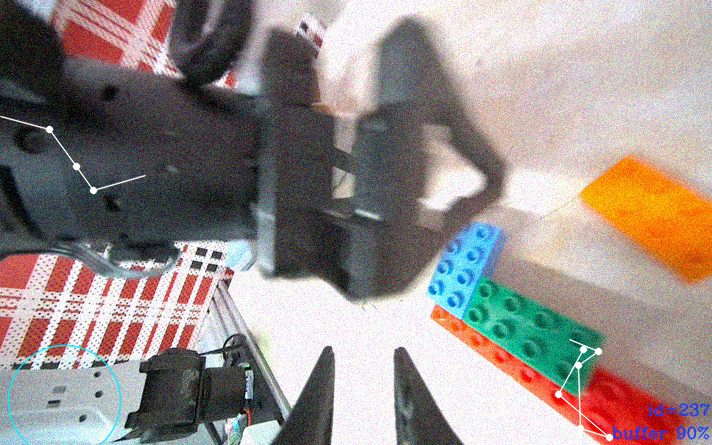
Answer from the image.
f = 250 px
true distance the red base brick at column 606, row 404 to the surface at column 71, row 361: 0.804 m.
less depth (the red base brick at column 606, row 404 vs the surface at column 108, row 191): The surface at column 108, row 191.
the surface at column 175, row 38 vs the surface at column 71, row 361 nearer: The surface at column 175, row 38.
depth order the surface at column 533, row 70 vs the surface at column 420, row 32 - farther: The surface at column 533, row 70.
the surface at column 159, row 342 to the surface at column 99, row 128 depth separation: 0.524 m.
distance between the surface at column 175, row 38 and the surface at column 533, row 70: 0.271 m.
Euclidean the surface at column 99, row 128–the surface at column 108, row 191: 0.016 m.
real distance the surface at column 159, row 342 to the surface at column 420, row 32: 0.772 m.
